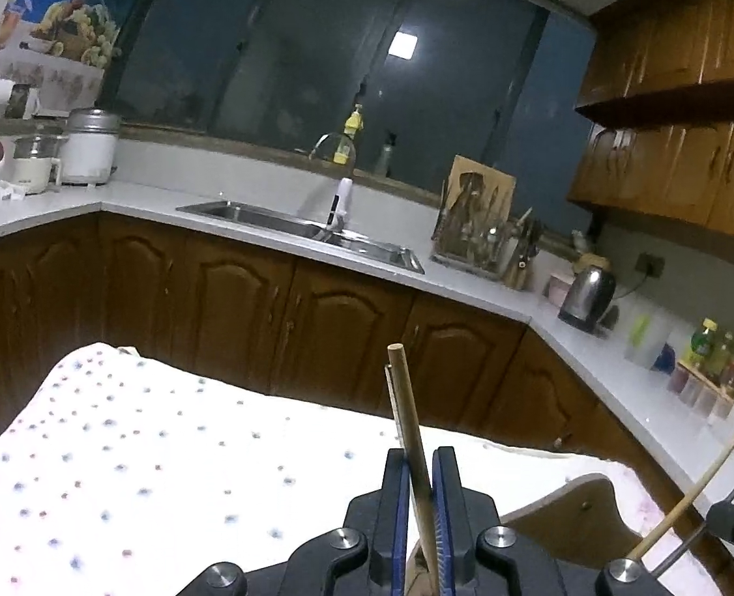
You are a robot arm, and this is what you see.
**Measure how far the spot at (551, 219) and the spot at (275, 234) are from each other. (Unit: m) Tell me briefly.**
roughly 1.32 metres

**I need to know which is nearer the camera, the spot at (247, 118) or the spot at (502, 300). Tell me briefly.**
The spot at (502, 300), it seems.

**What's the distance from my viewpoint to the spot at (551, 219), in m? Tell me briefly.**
About 1.78 metres from the camera.

